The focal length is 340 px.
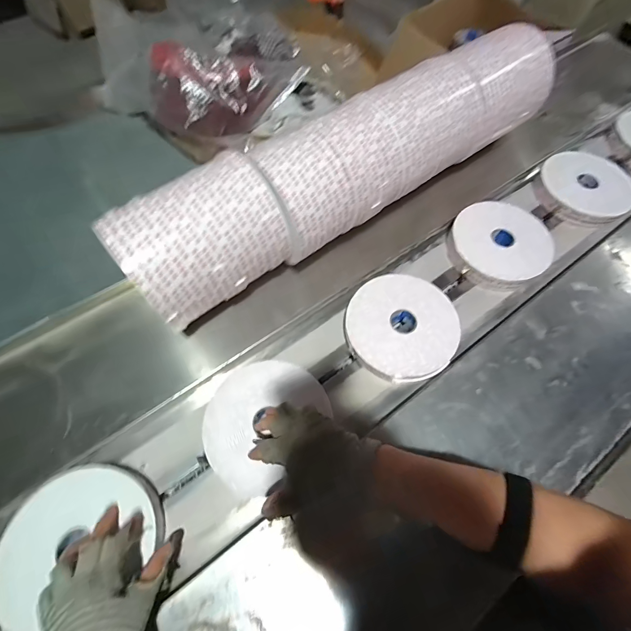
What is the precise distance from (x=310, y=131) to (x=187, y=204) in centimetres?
19.9

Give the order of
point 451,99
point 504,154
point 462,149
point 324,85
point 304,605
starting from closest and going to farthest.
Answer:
point 304,605 → point 451,99 → point 462,149 → point 504,154 → point 324,85

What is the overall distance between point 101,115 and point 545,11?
1343mm

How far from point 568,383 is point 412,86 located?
498 millimetres

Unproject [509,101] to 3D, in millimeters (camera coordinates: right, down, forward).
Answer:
(319, -353, 562)

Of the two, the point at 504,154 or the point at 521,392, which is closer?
the point at 521,392

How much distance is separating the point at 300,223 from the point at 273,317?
154 mm

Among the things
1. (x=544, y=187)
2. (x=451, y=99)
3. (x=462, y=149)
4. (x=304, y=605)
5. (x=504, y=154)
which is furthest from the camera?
(x=504, y=154)

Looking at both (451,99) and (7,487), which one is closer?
(7,487)

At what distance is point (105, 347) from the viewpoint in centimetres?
53.1

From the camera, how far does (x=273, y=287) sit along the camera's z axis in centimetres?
56.8

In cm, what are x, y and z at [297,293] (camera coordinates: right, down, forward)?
(-3.1, -3.8, 58.6)

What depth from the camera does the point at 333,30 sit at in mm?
1171

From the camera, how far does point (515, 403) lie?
1.589ft

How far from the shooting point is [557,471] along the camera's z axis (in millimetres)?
447

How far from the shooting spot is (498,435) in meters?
0.465

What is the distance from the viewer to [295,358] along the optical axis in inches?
21.47

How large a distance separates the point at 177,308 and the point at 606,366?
622 millimetres

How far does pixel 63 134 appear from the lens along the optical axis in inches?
43.23

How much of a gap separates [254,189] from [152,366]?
311mm

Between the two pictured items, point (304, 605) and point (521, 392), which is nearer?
point (304, 605)

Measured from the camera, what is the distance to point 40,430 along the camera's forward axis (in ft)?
1.485

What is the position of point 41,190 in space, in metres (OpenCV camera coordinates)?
(-0.747, -0.342, 0.930)
